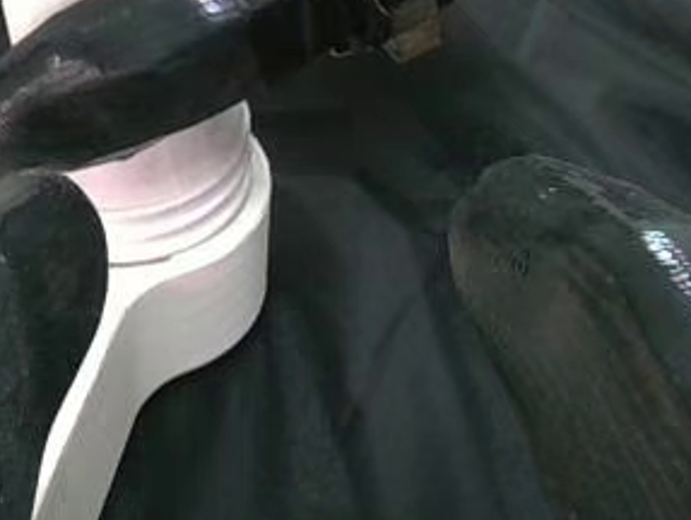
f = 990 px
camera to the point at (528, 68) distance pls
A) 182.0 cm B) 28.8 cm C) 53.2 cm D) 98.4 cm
B) 28.8 cm
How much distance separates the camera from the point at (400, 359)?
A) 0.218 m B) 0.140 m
A) 0.218 m
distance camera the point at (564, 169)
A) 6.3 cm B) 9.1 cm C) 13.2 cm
B) 9.1 cm
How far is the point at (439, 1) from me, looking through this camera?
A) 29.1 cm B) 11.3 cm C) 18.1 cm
C) 18.1 cm
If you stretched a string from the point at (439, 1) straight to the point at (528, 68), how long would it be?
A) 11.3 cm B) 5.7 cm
A) 11.3 cm
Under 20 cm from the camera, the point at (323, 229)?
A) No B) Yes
A) No
